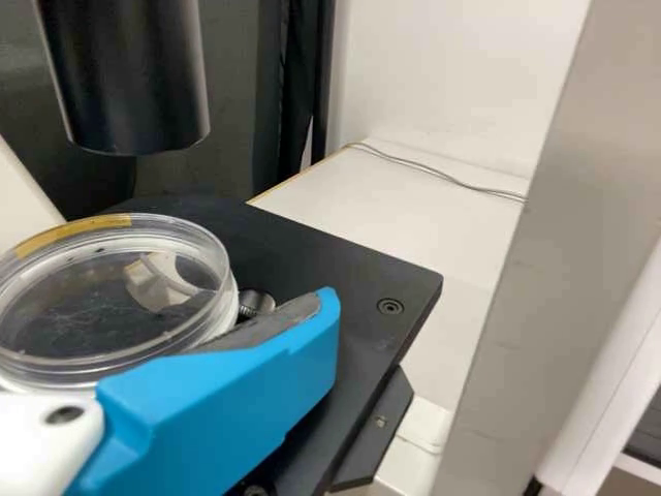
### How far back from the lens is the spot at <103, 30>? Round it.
Roughly 13 cm.

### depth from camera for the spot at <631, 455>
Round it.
Roughly 20 cm.

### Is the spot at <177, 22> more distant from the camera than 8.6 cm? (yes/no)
Yes.

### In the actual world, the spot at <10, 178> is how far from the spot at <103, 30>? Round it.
Roughly 12 cm.

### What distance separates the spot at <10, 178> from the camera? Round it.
Roughly 22 cm.

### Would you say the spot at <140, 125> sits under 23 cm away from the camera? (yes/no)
Yes.

